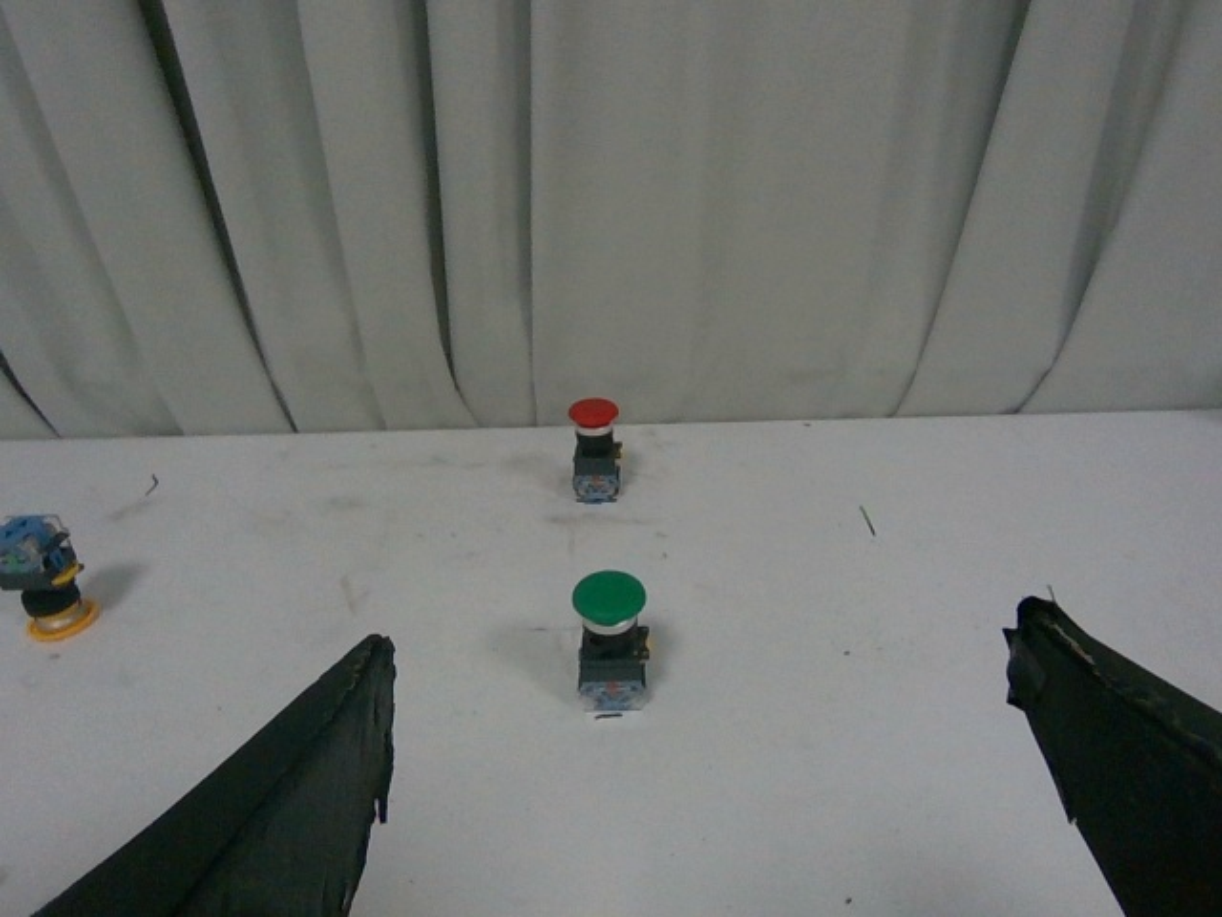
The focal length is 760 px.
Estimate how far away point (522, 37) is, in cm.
52.0
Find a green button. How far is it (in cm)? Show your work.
Pixel: (608, 597)
Edge pixels: (573, 597), (644, 597)
Size in pixels = 644 - 573 = 71 px
Real size ≈ 3.6 cm
Depth = focal length × real size / size in pixels = 760 × 3.6 / 71 = 38.5 cm
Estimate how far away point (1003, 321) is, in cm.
64.5
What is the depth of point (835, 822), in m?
0.360
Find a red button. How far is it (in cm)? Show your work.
Pixel: (592, 411)
Edge pixels: (569, 412), (617, 412)
Size in pixels = 617 - 569 = 48 px
Real size ≈ 3.6 cm
Depth = focal length × real size / size in pixels = 760 × 3.6 / 48 = 57.0 cm
